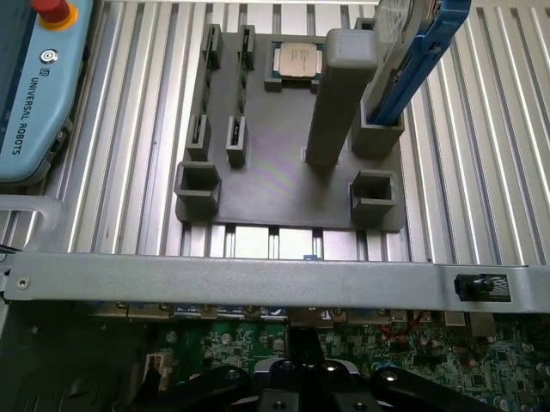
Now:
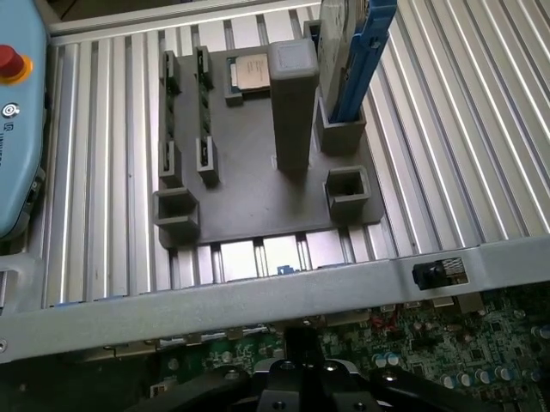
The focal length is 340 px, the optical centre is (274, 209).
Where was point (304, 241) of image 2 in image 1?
[320, 238]
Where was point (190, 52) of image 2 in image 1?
[235, 30]
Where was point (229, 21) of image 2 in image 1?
[279, 6]
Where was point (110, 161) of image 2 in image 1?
[138, 125]
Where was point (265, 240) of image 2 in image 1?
[281, 230]
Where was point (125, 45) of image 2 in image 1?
[171, 12]
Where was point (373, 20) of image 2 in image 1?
[442, 22]
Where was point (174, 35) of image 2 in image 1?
[222, 10]
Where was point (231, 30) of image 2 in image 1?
[280, 15]
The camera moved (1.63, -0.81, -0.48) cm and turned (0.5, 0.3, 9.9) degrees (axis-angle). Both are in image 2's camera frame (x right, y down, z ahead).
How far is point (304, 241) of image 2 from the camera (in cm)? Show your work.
Same point in image 1: (320, 238)
Lens distortion: small
With the camera's turn undone = (320, 238) rotated by (-0.5, -0.3, -9.9) degrees = (323, 233)
Shift in x = 323 - 304 = 19 px
Pixels from centre = 323 - 274 = 49 px
Depth = (focal length · move right - pixels from centre · move ahead) / shift = (340 · 1.63 - 49 · (-0.48)) / 19 = (554.2 - (-23.52)) / 19 = 577.72 / 19 = 30.4 cm
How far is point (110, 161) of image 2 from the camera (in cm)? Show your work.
Same point in image 1: (138, 125)
Lens distortion: small
With the camera's turn undone = (138, 125) rotated by (-0.5, -0.3, -9.9) degrees = (124, 153)
Shift in x = 124 - 110 = 14 px
Pixels from centre = 124 - 274 = -150 px
Depth = (focal length · move right - pixels from centre · move ahead) / shift = (340 · 1.63 - (-150) · (-0.48)) / 14 = (554.2 - 72) / 14 = 482.2 / 14 = 34.4 cm
